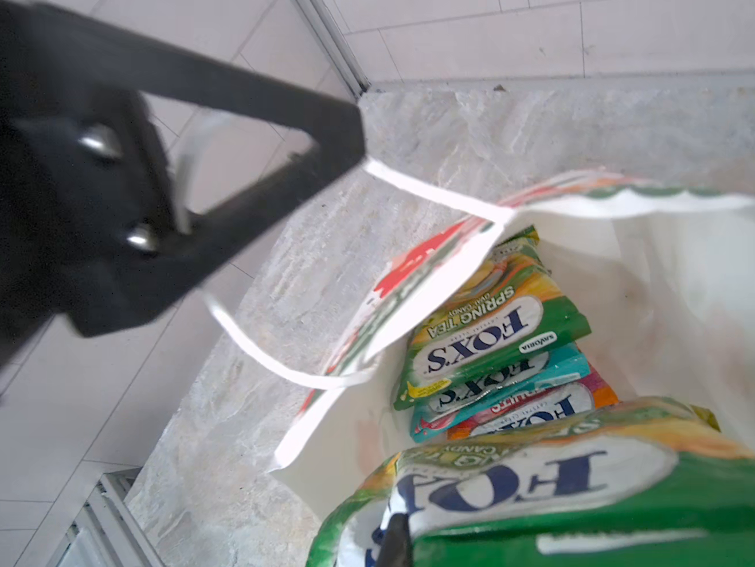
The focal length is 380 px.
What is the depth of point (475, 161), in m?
0.503
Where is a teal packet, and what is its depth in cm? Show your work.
Pixel: (556, 367)
Opposite edges: (412, 423), (583, 355)
Size in pixels = √((583 - 412)² + (423 - 355)²) = 184 px
True size ≈ 13.0 cm
Distance = focal length · true size / size in pixels = 380 · 13.0 / 184 = 26.8 cm
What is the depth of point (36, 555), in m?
0.549
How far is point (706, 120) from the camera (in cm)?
38.6
